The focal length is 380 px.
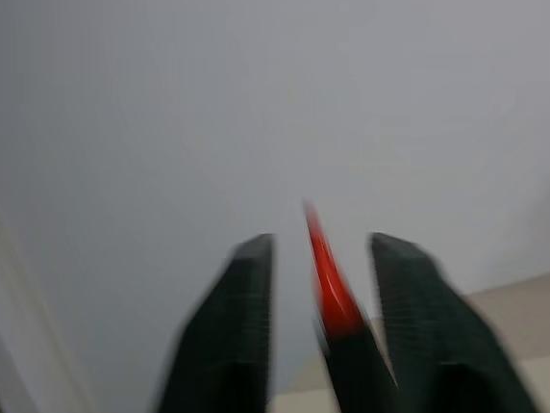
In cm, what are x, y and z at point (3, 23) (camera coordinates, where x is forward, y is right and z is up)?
(80.8, -56.4, 38.0)

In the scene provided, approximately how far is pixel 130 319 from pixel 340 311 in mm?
850

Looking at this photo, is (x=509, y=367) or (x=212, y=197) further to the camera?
(x=212, y=197)

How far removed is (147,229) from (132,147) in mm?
168

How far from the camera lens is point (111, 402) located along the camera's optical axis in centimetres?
94.0

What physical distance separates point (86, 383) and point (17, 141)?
1.972ft

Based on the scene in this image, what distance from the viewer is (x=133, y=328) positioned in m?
0.853

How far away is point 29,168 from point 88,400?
59.4 centimetres

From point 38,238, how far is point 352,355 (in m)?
0.935

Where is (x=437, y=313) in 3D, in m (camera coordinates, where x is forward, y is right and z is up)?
(0.065, 0.028, -0.019)

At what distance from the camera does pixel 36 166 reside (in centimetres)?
81.5

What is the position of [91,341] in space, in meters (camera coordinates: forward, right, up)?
(0.900, -0.432, -0.319)

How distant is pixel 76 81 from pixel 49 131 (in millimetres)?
119

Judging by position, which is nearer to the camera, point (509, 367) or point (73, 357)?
point (509, 367)

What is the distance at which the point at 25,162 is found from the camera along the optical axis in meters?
0.821

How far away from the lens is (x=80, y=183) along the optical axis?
2.632 feet

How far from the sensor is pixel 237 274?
7.5 centimetres

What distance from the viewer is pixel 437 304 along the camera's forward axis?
6.7 cm

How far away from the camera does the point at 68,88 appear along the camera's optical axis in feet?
2.594

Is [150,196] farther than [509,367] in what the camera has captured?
Yes

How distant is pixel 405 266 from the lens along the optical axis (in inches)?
2.97
